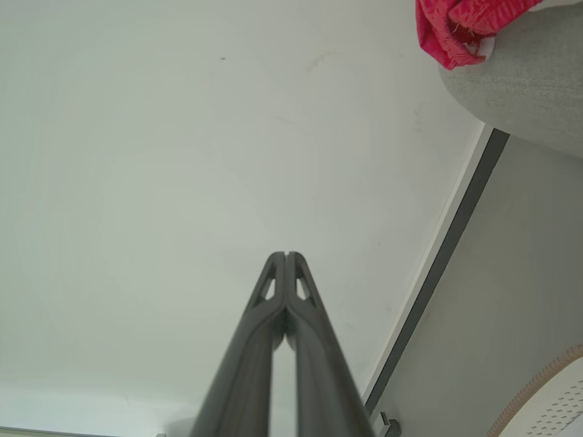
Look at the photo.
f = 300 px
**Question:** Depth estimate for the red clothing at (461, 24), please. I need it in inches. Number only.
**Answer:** 8.0

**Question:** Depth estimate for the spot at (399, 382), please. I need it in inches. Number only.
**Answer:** 34.5

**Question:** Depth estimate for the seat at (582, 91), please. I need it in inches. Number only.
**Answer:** 7.1

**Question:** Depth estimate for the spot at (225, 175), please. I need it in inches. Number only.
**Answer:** 24.5

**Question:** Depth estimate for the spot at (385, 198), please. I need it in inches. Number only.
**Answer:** 26.1

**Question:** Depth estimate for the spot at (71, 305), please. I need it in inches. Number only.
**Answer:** 29.1

